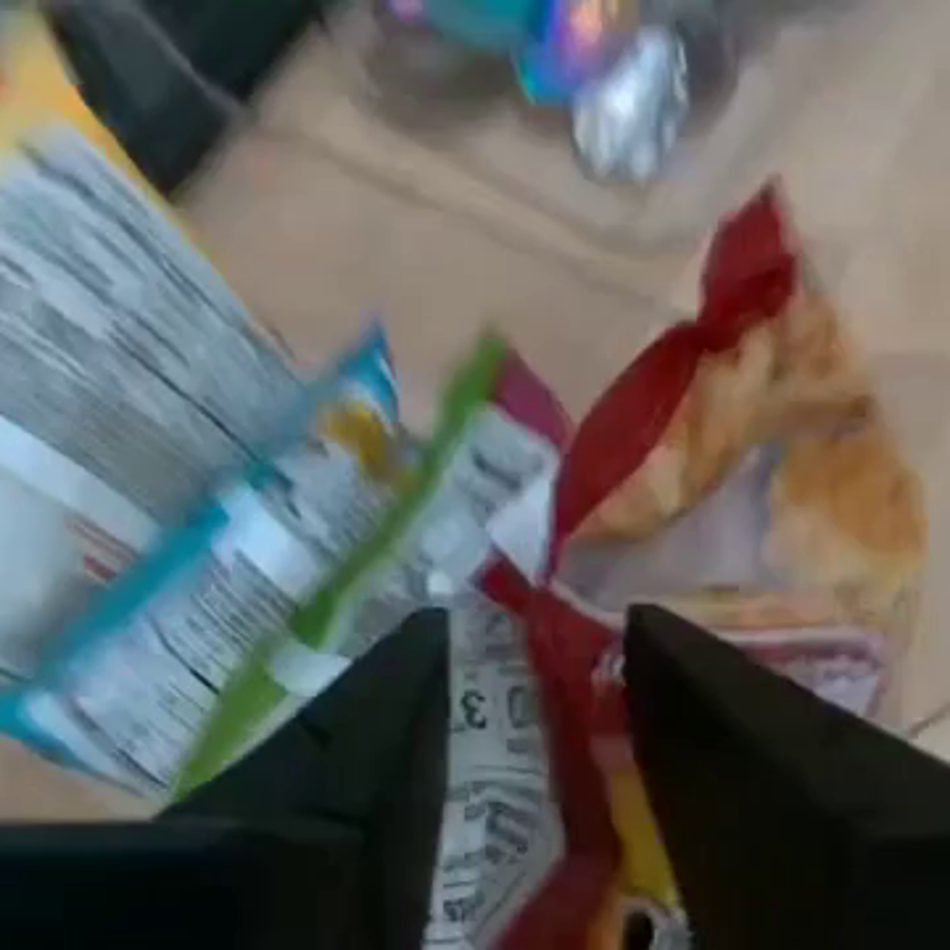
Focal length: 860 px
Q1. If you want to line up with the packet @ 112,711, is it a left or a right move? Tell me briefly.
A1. Going by the photo, left.

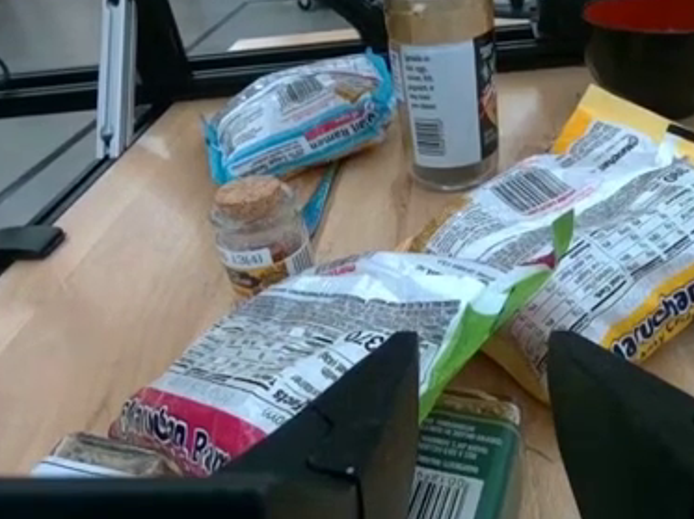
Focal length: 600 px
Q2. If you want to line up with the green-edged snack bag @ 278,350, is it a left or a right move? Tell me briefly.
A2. Going by the photo, left.

